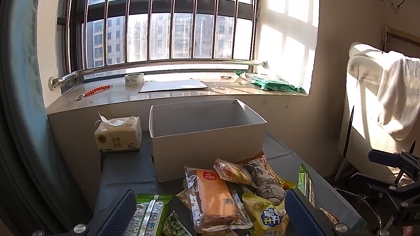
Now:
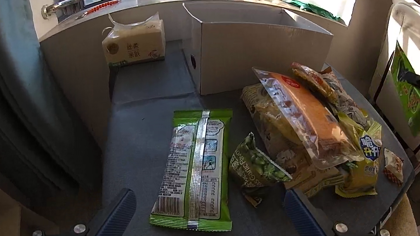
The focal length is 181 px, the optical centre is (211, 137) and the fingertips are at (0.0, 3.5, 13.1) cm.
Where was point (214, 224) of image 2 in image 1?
out of view
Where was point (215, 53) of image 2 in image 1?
[163, 156]
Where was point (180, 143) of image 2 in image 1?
[137, 214]
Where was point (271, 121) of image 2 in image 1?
[184, 204]
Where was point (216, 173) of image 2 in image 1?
[153, 232]
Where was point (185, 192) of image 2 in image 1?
out of view
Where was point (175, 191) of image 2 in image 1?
out of view
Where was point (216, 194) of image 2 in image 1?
out of view
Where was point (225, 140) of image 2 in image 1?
[163, 214]
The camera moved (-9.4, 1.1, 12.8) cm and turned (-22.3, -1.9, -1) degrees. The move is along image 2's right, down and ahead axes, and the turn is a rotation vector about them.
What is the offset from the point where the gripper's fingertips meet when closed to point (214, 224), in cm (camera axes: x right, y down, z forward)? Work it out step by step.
In image 1: out of view, so can't triangulate
Depth ≈ 14.5 cm
Right of the camera ≈ 0.2 cm
Down from the camera ≈ 7.6 cm
Offset = (right, down, depth) - fingertips = (0.2, 7.6, 14.5) - (0.0, 3.5, 13.1) = (0.2, 4.1, 1.4) cm
Between the fingers? no
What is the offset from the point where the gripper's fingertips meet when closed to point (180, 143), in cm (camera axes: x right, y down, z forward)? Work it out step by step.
In image 1: (137, 214)
Lens distortion: too large to triangulate
Depth ≈ 19.7 cm
Right of the camera = (x - centre x) * depth / focal length = (180 - 211) * 19.7 / 181 = -3.4 cm
Down from the camera = (y - centre y) * depth / focal length = (143 - 137) * 19.7 / 181 = 0.7 cm
Offset = (right, down, depth) - fingertips = (-3.4, 0.7, 19.7) - (0.0, 3.5, 13.1) = (-3.4, -2.8, 6.6) cm
Between the fingers? no
